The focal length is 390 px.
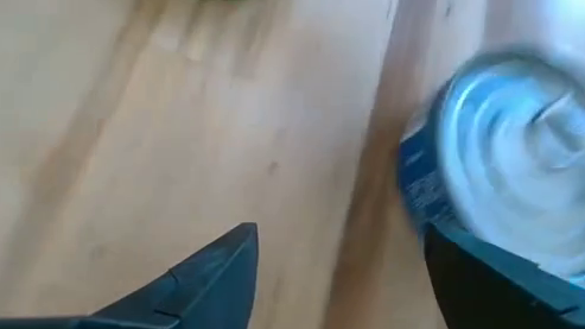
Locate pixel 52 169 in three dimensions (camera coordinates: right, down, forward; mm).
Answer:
(-74, 2, 122)

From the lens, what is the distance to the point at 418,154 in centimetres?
13.0

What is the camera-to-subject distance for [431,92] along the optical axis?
163 mm

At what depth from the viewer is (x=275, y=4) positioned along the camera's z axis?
15.7 cm

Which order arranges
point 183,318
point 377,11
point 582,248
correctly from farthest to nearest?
point 377,11
point 582,248
point 183,318

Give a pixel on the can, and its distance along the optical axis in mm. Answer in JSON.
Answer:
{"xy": [529, 177], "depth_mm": 124}

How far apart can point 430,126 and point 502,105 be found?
0.029 m

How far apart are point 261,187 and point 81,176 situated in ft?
0.186

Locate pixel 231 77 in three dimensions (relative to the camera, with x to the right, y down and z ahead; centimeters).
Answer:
(-2.2, -3.2, 14.4)

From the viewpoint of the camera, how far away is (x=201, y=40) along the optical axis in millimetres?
145

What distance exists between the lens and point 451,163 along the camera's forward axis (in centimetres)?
11.8

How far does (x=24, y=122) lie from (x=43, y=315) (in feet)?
0.192

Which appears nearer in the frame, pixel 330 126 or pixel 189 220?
pixel 189 220

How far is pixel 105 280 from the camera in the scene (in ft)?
0.382

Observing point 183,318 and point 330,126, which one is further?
point 330,126

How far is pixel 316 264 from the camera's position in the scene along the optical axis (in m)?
0.132

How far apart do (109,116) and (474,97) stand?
0.122 metres

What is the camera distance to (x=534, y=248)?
117 millimetres
